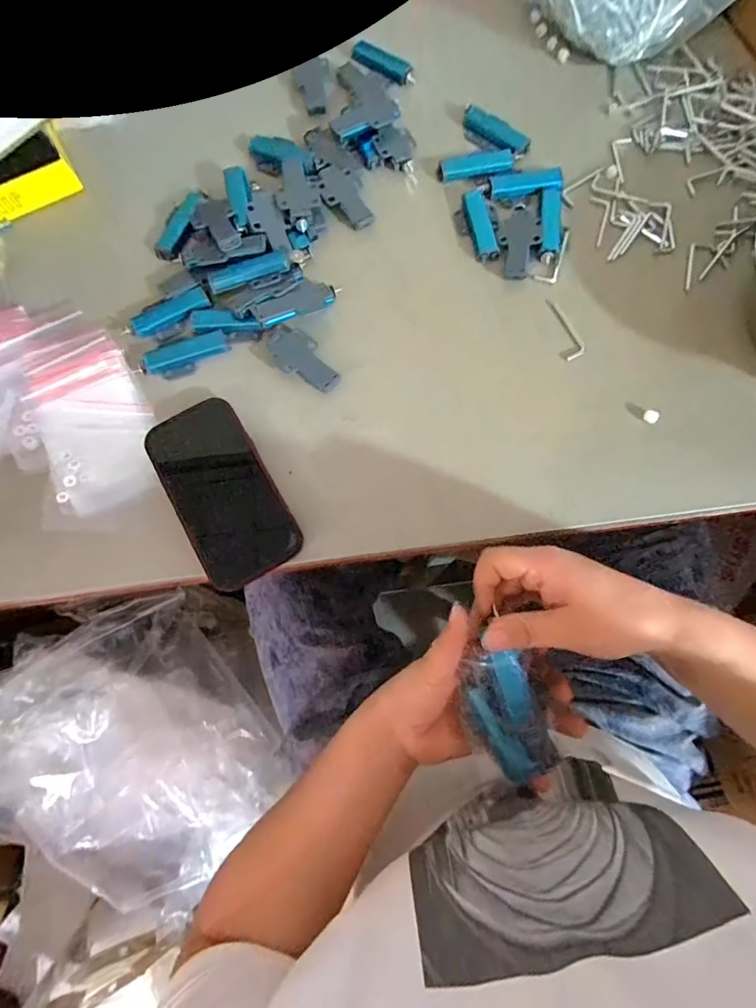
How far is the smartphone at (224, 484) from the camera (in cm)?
38.8
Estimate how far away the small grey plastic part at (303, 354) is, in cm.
42.4
